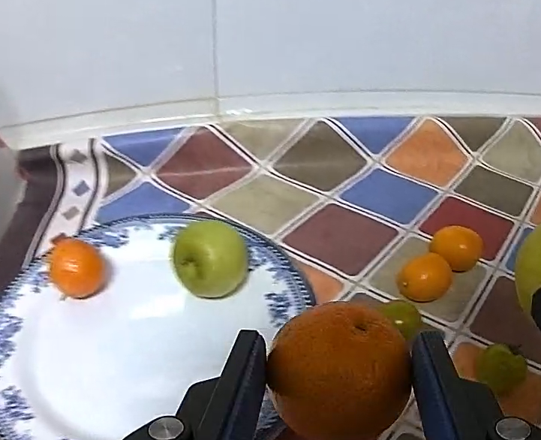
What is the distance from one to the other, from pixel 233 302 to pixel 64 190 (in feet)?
0.740

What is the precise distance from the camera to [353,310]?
121mm

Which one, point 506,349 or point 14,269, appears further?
point 14,269

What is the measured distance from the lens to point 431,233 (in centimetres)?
34.9

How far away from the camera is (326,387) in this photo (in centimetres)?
10.6

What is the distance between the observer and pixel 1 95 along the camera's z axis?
1.258ft

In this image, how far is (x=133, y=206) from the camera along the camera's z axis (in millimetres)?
390

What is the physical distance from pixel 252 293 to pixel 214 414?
20.9cm

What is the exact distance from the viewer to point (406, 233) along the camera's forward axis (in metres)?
0.352

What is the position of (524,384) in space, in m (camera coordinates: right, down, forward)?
(0.147, 0.099, 0.231)

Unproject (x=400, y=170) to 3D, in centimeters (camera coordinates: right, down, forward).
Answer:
(12.4, -4.8, 42.9)

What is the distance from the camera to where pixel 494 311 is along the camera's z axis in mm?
279

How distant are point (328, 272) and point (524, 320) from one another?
0.462ft

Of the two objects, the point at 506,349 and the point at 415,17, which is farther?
the point at 415,17

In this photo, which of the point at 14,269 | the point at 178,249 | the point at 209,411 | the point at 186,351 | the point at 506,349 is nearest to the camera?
the point at 209,411

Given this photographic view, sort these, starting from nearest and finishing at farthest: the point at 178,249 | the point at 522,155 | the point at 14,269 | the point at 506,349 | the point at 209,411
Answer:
the point at 209,411, the point at 506,349, the point at 178,249, the point at 14,269, the point at 522,155

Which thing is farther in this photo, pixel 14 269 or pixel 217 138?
pixel 217 138

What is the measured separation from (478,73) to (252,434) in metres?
0.458

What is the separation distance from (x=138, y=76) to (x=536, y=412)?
0.409m

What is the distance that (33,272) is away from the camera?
12.00 inches

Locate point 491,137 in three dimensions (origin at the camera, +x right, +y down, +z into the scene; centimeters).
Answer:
(22.8, -8.8, 43.7)

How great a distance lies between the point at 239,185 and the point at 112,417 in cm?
23.9

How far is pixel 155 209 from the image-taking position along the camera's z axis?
384 mm
